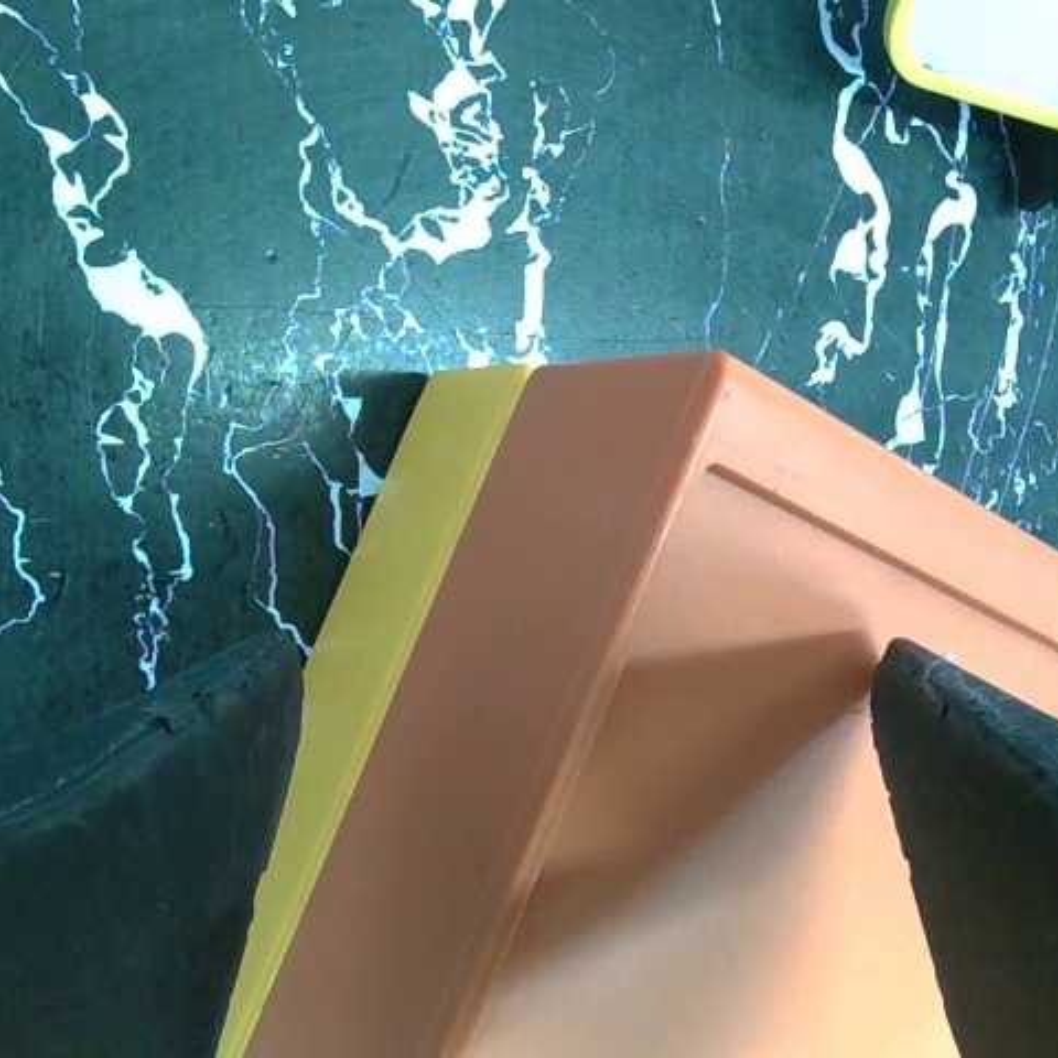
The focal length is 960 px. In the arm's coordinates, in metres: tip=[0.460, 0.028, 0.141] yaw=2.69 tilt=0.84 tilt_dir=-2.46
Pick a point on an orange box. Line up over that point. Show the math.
Orange box: at (783, 640)
Spot straight below the gripper: (582, 651)
Error right in the image ≈ 0.018 m
Error up in the image ≈ 0.006 m
Image right, in the arm's axes = (cos(yaw), sin(yaw)) = (cos(2.69), sin(2.69)) = (-0.900, 0.436)
Image up, in the arm's axes = (-sin(yaw), cos(yaw)) = (-0.436, -0.900)
Move = error right * image right + error up * image up = 0.018 * (-0.900, 0.436) + 0.006 * (-0.436, -0.900) = (-0.019, 0.002) m
Target = tip + move = (0.460, 0.028) + (-0.019, 0.002) = (0.441, 0.030) m
Length of the move = sqrt((-0.019)^2 + 0.002^2) = 0.019 m
Already lined up (within 0.02 m)? 0.019 < 0.02, so yes
